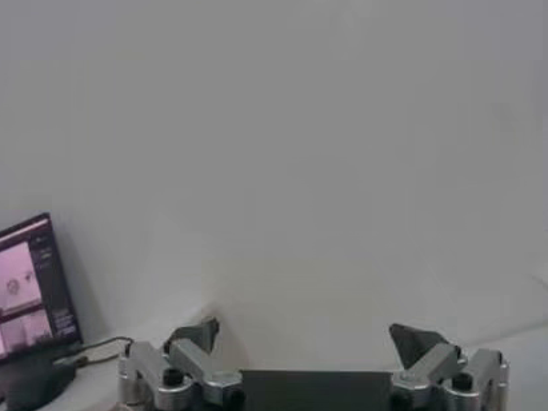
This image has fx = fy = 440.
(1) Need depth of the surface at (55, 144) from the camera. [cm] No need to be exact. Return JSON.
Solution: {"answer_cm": 83}
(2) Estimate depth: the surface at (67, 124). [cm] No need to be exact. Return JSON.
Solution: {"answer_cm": 82}
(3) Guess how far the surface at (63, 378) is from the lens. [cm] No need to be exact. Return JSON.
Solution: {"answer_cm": 57}
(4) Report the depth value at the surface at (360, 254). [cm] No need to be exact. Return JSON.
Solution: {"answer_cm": 71}
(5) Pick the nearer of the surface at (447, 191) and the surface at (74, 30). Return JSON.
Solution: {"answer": "surface at (447, 191)"}
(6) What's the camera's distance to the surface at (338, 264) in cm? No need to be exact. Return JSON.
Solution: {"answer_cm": 73}
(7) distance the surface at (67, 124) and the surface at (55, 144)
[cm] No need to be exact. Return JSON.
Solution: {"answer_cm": 5}
